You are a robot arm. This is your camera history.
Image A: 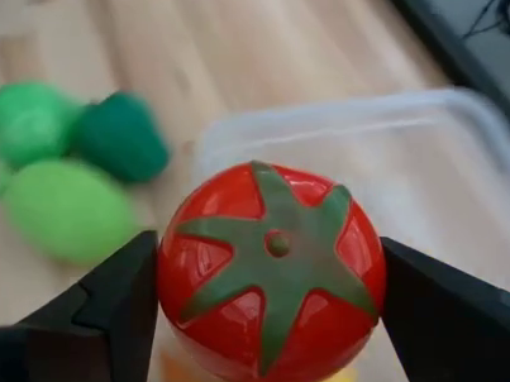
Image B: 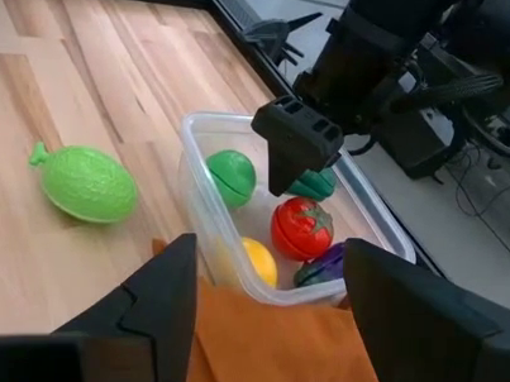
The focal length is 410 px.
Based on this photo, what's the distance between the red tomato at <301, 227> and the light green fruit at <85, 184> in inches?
6.7 inches
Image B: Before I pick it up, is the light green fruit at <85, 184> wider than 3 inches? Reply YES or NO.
NO
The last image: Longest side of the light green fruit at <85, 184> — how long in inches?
3.3 inches
